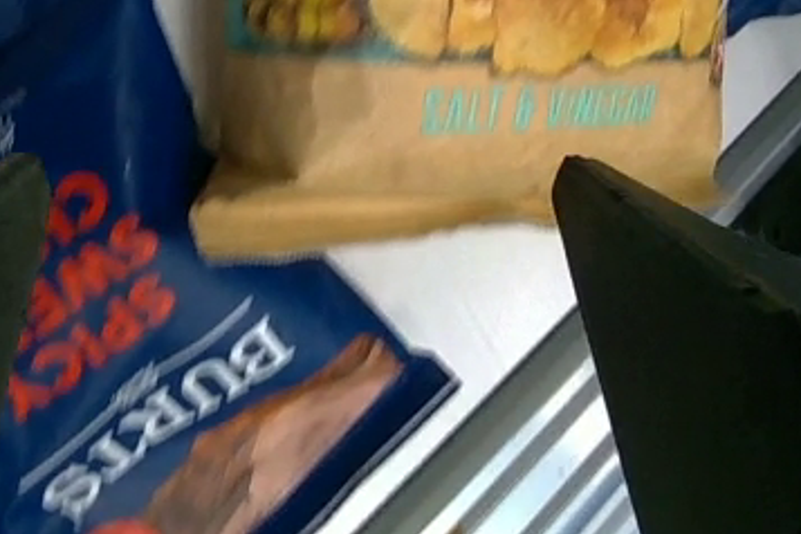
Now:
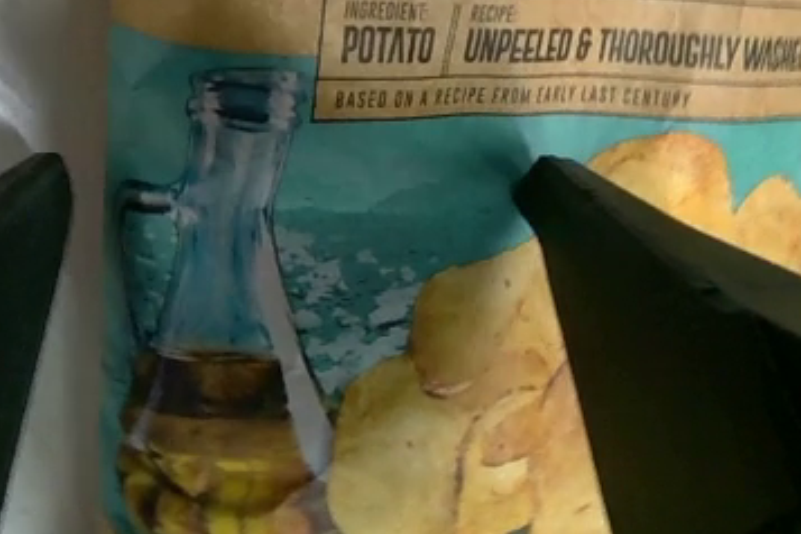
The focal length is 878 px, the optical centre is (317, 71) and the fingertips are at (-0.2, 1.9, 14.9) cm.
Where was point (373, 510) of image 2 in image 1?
[398, 16]
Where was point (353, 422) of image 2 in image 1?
out of view
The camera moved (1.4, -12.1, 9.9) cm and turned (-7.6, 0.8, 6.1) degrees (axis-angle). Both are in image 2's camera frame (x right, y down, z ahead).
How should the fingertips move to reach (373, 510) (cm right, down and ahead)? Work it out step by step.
Same point in image 1: (398, 16)
Lens distortion: small
Without the rotation = (398, 16) rotated by (7.6, -0.8, -6.1) degrees = (374, -110)
Disparity in y = -110 − 510 = -620 px
Pixels from centre = -110 − 71 = -181 px
Depth = (focal length × move down − pixels from centre × move ahead) ÷ disparity = (878 × (-12.1) − (-181) × 9.9) ÷ (-620) = (-10623.8 − (-1791.9)) ÷ (-620) = -8831.9 ÷ (-620) = 14.2 cm
Right of the camera = (x − centre x) × depth ÷ focal length = (373 − 317) × 14.2 ÷ 878 = 0.9 cm
Down from the camera = (y − centre y) × depth ÷ focal length = (510 − 71) × 14.2 ÷ 878 = 7.1 cm
From the fingertips = (right, down, depth) − fingertips = (0.9, 7.1, 14.2) − (-0.2, 1.9, 14.9) = (1.1, 5.2, -0.7) cm
Is that point where the fingertips would close? no
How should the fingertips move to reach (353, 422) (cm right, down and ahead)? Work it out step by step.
Same point in image 1: out of view, so can't triangulate
Depth ≈ 13.5 cm
Right of the camera = (x − centre x) × depth ÷ focal length = (353 − 317) × 13.5 ÷ 878 = 0.6 cm
Down from the camera = (y − centre y) × depth ÷ focal length = (422 − 71) × 13.5 ÷ 878 = 5.4 cm
From the fingertips = (right, down, depth) − fingertips = (0.6, 5.4, 13.5) − (-0.2, 1.9, 14.9) = (0.8, 3.5, -1.4) cm
Is that point where the fingertips would close? maybe
